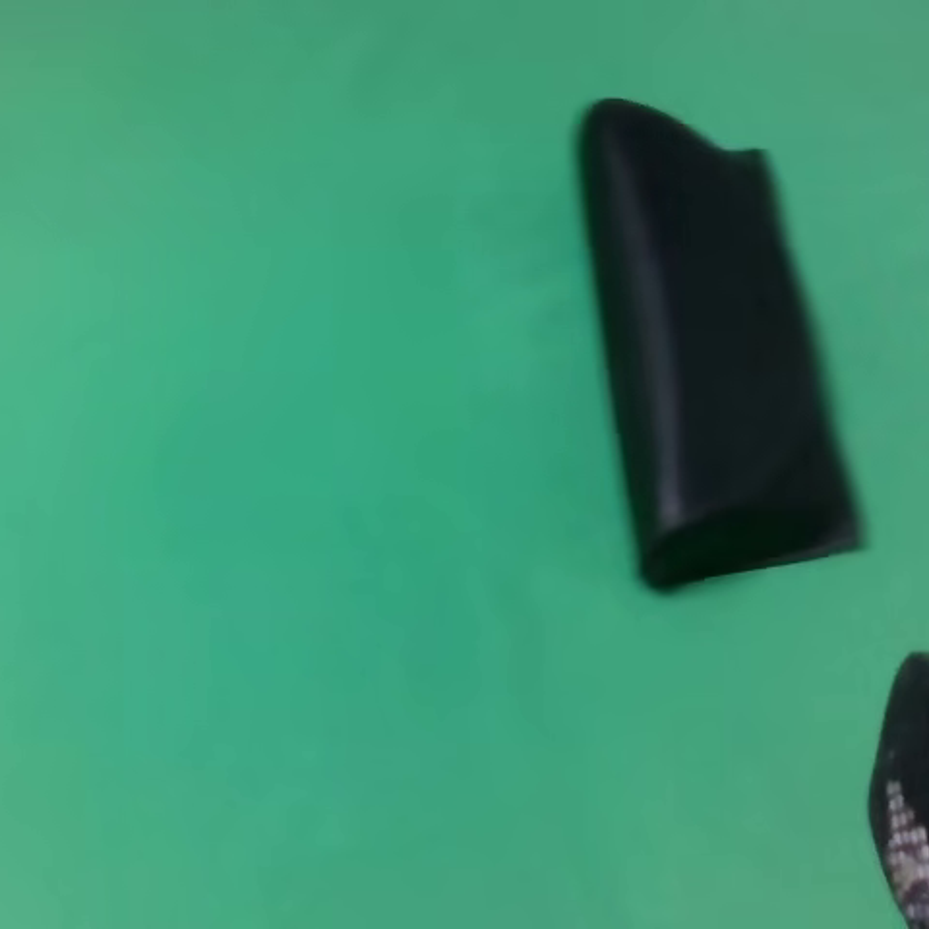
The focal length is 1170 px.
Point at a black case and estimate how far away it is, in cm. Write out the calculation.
Position in the image: (711, 349)
Opposite edges: (656, 111), (755, 568)
Apparent size = sqrt((755 - 656)**2 + (568 - 111)**2) = 468 px
True size ~ 15.2 cm
Distance = focal length * true size / apparent size = 1170 * 15.2 / 468 = 38.0 cm
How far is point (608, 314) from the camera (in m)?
0.38
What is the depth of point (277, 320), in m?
0.42
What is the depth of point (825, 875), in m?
0.31
